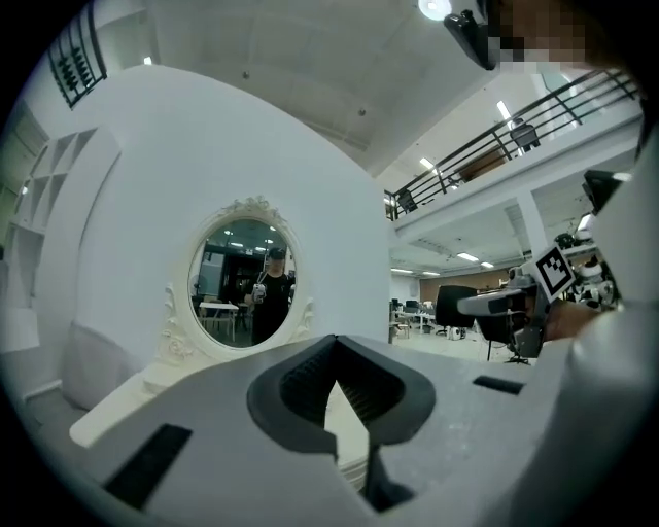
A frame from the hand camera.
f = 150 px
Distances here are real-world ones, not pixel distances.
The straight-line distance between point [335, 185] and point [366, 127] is 459.4 centimetres.
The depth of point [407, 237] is 319.9 centimetres.
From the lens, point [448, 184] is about 263.2 centimetres away.
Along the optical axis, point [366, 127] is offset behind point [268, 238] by 301.2 centimetres.
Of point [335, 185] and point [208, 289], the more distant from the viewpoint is point [335, 185].
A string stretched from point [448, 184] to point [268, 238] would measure 370.2 centimetres.
